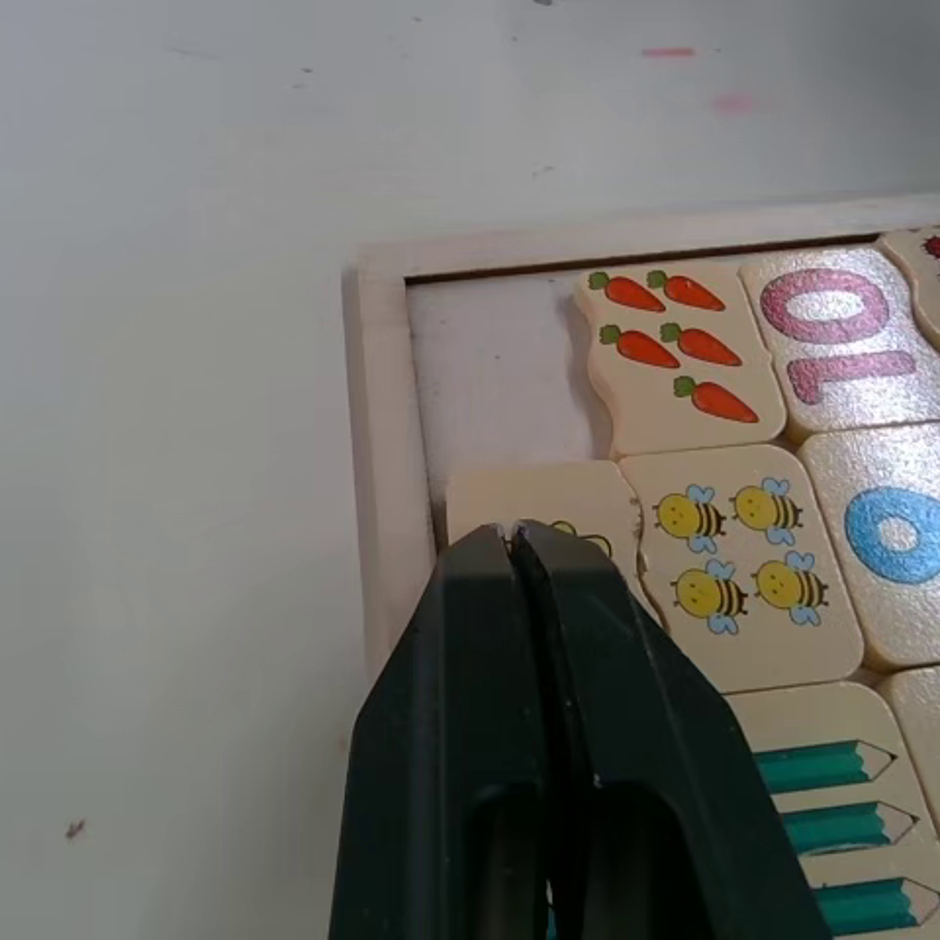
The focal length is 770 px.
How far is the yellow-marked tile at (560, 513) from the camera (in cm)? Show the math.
Real size ≈ 2.8 cm
Opposite edges: (453, 478), (637, 538)
Size in pixels = √((637 - 453)² + (538 - 478)²) = 194 px
Depth = focal length × real size / size in pixels = 770 × 2.8 / 194 = 11.1 cm
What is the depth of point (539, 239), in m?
0.140
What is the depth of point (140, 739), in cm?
10.3
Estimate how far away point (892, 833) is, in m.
0.092
